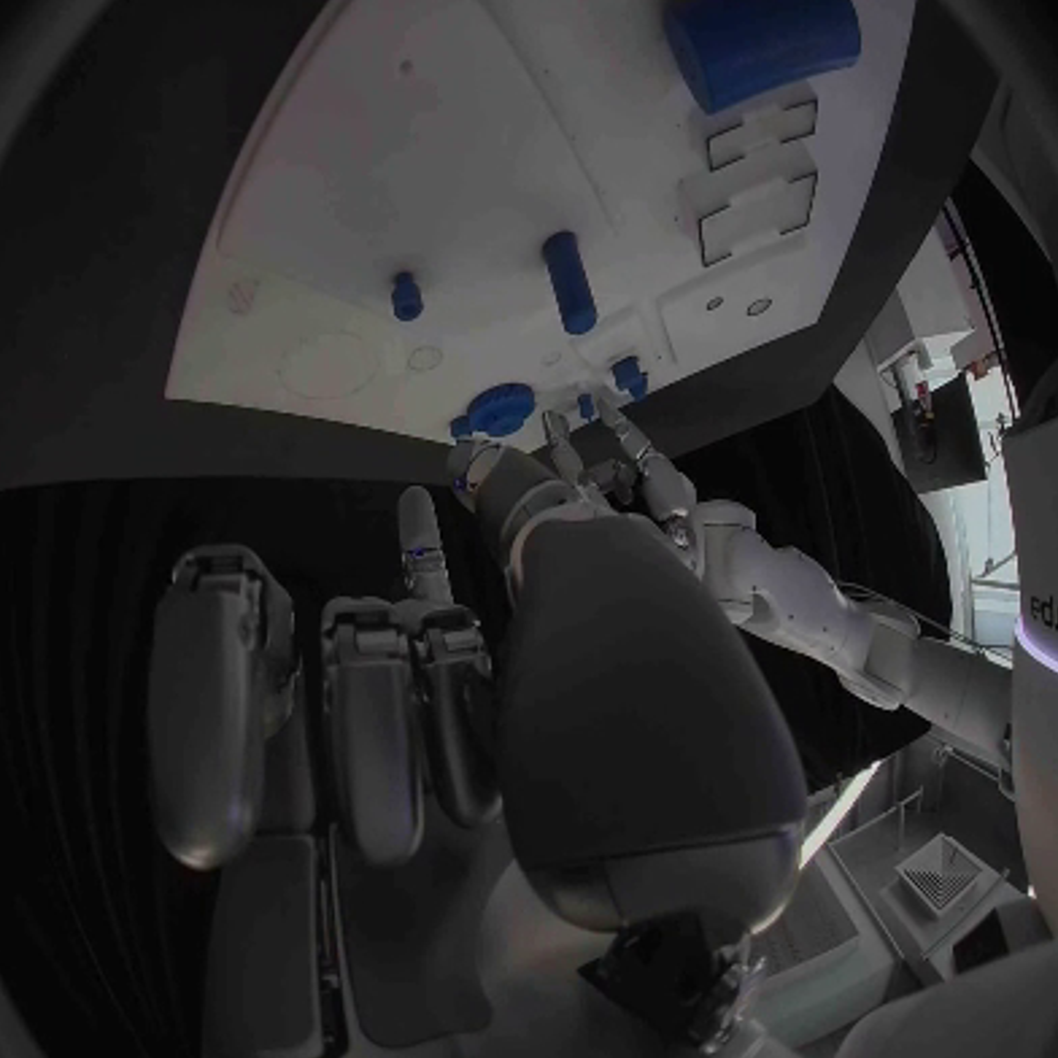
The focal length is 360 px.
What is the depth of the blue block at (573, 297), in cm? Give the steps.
True span ~ 4.0 cm
Edges: (556, 236), (584, 332)
Apparent span = sqrt((584 - 556)**2 + (332 - 236)**2) = 100 px
Depth = focal length * true span / apparent span = 360 * 4.0 / 100 = 14.4 cm
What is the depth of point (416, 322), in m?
0.17
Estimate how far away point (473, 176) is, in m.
0.10
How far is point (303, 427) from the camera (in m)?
0.24
